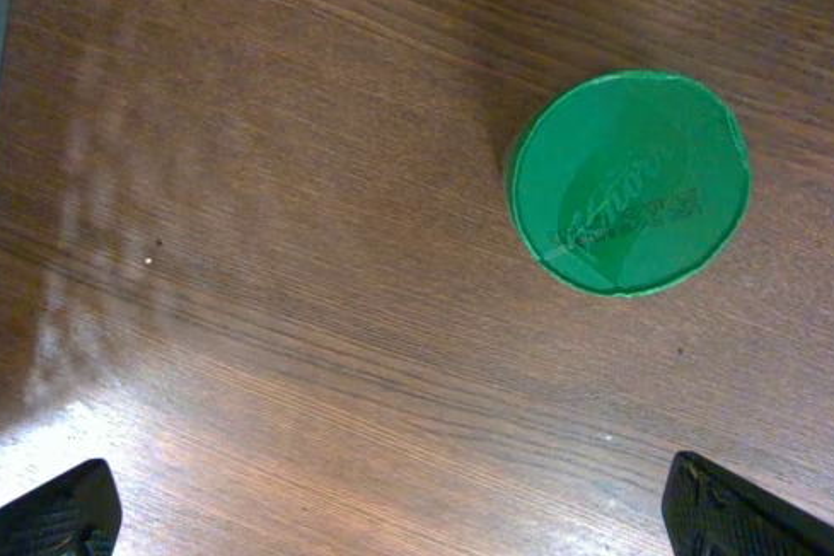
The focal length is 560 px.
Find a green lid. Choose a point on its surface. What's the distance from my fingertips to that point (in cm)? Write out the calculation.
Where the fingertips would meet: at (389, 487), depth ≈ 9.5 cm
Green lid: at (631, 185), depth ≈ 15.8 cm
Ahead = object depth - fingertip depth = 15.8 - 9.5 = 6.3 cm
Right of the fingertips ≈ 6.9 cm
Down from the fingertips ≈ -6.4 cm
Straight-line distance = sqrt(ahead^2 + right^2 + down^2) = sqrt(6.3^2 + 6.9^2 + (-6.4)^2) = 11.3 cm
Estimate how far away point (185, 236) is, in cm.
27.7
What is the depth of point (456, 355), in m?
0.27
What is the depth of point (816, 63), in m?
0.21
